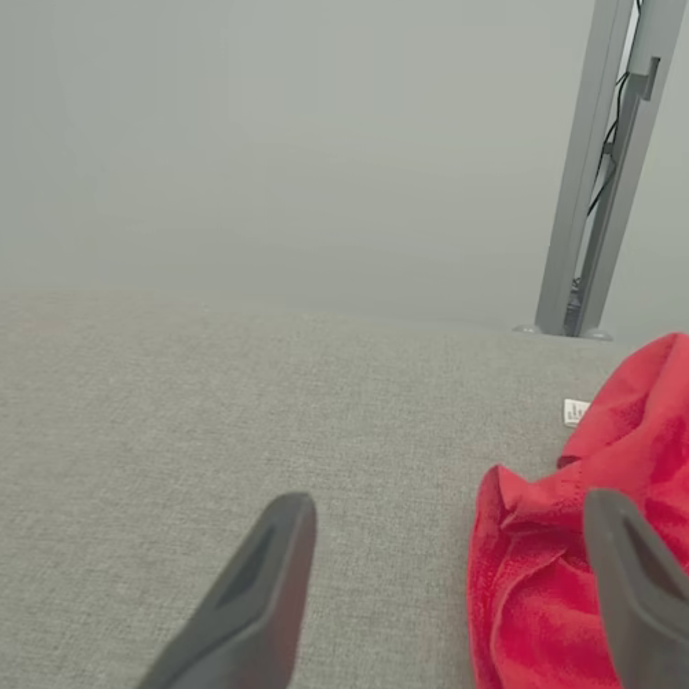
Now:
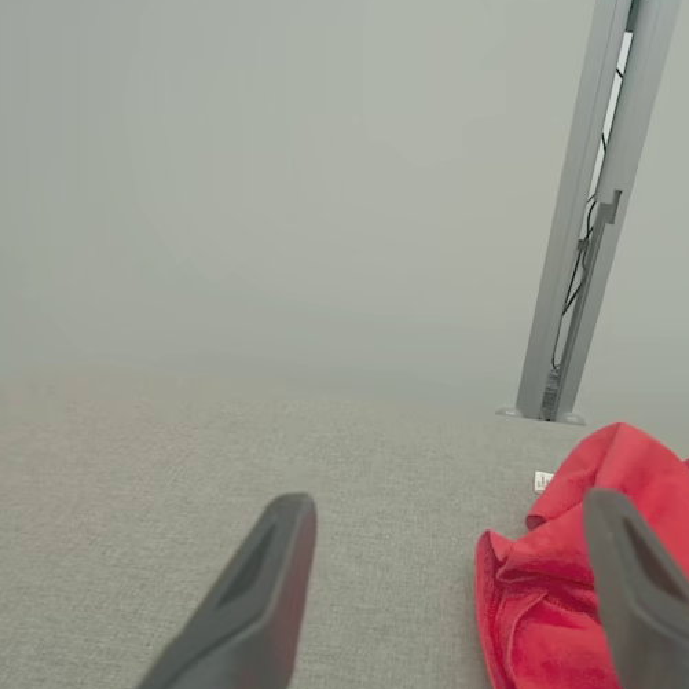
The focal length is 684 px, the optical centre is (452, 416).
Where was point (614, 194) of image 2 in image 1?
[650, 63]
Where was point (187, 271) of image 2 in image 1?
[157, 176]
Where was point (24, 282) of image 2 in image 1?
out of view
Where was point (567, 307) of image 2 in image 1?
[592, 206]
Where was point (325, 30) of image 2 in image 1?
out of view
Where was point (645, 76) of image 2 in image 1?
out of view
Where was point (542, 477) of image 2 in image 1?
[575, 407]
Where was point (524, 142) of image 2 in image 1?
[541, 2]
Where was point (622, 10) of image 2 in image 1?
out of view
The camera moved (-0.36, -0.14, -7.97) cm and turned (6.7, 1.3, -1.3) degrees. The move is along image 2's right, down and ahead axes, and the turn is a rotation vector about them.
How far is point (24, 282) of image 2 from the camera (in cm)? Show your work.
Same point in image 1: out of view, so can't triangulate
Depth by eye ≈ 76.5 cm
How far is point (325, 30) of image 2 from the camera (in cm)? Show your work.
Same point in image 1: out of view, so can't triangulate
Depth by eye ≈ 63.2 cm
